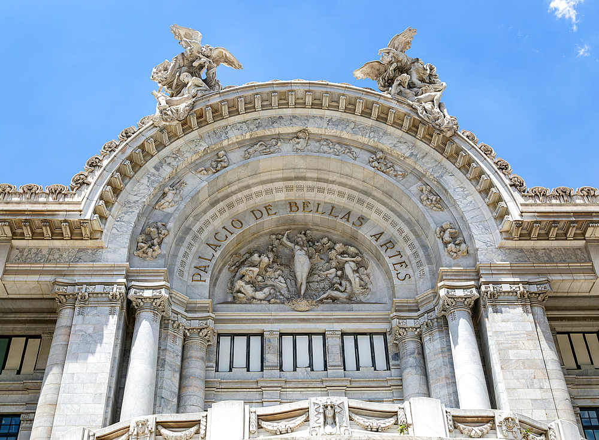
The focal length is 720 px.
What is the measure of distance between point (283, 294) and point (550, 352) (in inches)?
402

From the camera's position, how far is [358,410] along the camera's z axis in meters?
19.2

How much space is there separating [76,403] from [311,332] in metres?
9.26

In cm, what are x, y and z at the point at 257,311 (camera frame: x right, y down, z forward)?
(-163, 353, 2775)

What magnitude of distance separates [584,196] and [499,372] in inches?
303

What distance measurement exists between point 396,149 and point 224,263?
8334 mm

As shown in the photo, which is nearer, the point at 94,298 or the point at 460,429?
the point at 460,429

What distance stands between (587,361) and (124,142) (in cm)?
1929

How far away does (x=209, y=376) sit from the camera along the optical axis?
26.1 meters

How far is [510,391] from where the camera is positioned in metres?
22.6

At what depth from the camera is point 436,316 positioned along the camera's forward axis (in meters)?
25.9

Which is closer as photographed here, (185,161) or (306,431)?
(306,431)

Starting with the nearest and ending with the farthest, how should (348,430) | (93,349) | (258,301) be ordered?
(348,430) < (93,349) < (258,301)

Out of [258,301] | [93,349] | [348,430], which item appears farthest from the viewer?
[258,301]

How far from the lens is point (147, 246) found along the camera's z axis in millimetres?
26016

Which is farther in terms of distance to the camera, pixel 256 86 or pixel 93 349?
pixel 256 86

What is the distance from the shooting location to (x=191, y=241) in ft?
91.7

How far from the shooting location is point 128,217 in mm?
26500

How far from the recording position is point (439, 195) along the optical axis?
2794 cm

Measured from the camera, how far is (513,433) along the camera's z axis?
19.2 m

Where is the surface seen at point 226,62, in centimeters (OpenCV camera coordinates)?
(-314, -673, 3072)

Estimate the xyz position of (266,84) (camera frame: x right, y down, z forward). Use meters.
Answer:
(-1.36, -5.52, 29.30)

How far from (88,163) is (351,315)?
11469 mm
